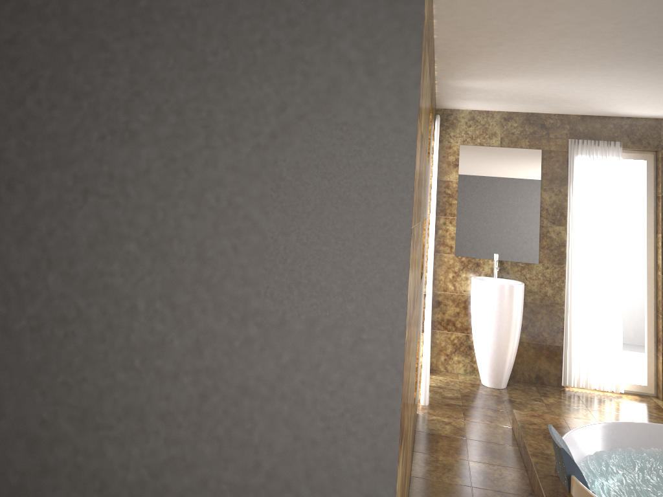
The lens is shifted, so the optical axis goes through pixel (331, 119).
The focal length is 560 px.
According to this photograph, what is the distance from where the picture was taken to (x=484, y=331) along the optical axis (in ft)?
16.0

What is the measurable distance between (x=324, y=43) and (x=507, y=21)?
1421 millimetres

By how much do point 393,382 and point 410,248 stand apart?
408 mm

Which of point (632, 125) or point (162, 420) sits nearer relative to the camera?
point (162, 420)

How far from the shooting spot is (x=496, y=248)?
209 inches

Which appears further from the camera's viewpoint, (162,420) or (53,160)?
(53,160)

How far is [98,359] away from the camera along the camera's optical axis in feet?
6.24

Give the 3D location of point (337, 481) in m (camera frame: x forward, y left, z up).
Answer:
(1.70, -0.02, -1.10)

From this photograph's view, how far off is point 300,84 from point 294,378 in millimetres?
952

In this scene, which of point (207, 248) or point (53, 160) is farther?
point (53, 160)

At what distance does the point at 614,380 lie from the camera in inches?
194

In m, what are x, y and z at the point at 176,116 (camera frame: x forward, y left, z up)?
(1.99, 0.55, 0.01)

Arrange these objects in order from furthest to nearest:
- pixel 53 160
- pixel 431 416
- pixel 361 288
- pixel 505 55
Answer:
pixel 431 416 → pixel 505 55 → pixel 53 160 → pixel 361 288

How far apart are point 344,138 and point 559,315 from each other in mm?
4228

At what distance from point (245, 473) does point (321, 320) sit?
526 mm

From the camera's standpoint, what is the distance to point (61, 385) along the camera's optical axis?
6.28ft

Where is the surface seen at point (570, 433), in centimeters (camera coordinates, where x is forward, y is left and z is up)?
(342, -146, -192)

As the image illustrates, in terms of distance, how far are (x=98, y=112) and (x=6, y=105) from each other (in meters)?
0.39

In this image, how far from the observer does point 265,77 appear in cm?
195

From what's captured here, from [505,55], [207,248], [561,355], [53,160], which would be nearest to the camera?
[207,248]

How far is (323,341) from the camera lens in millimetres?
1774

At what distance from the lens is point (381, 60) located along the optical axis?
74.1 inches

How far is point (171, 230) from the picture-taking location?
1.93 meters
